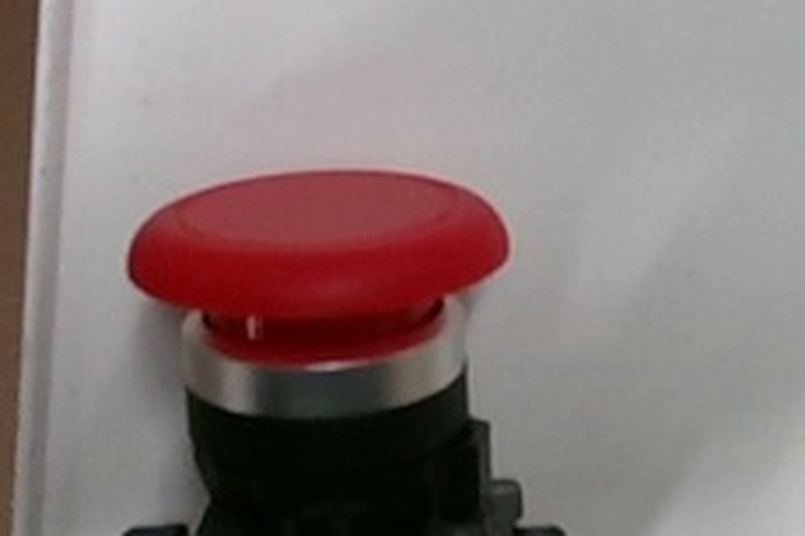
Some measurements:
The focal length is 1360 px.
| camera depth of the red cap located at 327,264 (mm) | 127 |
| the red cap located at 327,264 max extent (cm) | 3.6 |
